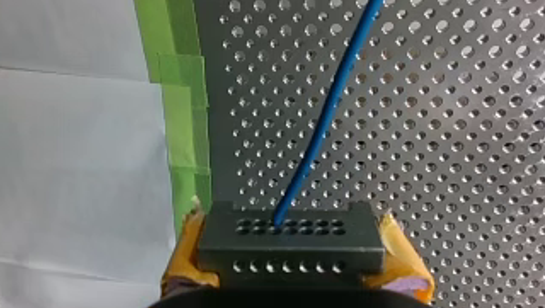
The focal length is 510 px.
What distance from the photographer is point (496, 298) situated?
1.610ft

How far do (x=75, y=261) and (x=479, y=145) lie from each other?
1.460 feet

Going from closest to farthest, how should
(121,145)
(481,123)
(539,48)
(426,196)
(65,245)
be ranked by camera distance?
(539,48)
(481,123)
(426,196)
(121,145)
(65,245)

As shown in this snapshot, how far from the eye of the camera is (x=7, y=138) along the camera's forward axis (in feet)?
1.703

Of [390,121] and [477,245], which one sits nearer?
[390,121]

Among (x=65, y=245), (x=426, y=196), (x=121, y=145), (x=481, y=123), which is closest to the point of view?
(x=481, y=123)

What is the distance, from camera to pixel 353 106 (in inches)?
16.92

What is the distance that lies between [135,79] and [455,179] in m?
0.294

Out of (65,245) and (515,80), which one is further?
(65,245)

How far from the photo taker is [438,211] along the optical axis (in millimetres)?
460

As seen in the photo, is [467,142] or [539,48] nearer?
[539,48]

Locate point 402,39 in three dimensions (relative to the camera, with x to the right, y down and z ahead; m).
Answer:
(0.101, -0.089, 0.399)

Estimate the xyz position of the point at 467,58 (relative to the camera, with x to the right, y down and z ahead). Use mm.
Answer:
(151, -74, 396)

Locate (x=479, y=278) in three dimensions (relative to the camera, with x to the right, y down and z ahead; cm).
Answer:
(19.7, 11.8, 48.4)

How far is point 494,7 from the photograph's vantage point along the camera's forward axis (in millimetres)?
377

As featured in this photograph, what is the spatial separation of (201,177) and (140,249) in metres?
0.124

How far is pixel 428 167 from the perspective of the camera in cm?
44.3

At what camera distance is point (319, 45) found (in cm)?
41.3

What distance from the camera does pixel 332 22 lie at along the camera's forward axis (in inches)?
15.86

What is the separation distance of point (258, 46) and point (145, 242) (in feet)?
0.820

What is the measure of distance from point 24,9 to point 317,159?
28.5 centimetres

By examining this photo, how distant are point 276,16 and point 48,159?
27.9 centimetres

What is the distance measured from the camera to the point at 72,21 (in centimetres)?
44.4
